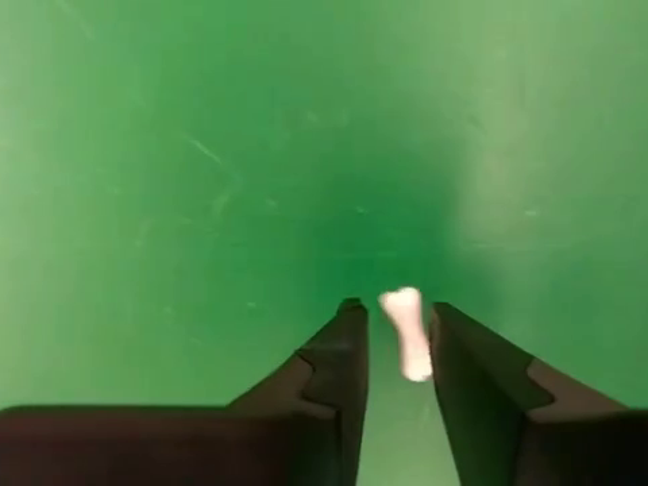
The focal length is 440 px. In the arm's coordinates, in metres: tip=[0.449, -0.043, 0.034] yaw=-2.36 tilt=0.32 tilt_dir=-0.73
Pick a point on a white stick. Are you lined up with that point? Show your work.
White stick: at (405, 332)
Going straight down, the gripper lands at: (395, 302)
Error right in the image ≈ 0.004 m
Error up in the image ≈ -0.009 m
Image right, in the arm's axes = (cos(yaw), sin(yaw)) = (cos(-2.36), sin(-2.36)) = (-0.710, -0.704)
Image up, in the arm's axes = (-sin(yaw), cos(yaw)) = (0.704, -0.710)
Move = error right × image right + error up × image up = 0.004 × (-0.710, -0.704) + (-0.009) × (0.704, -0.710) = (-0.009, 0.004) m
New position = tip + move = (0.449, -0.043) + (-0.009, 0.004) = (0.440, -0.039) m
Distance to move = √((-0.009)² + 0.004²) = 0.010 m
Lined up (within 0.02 m)? 0.010 < 0.02, so yes
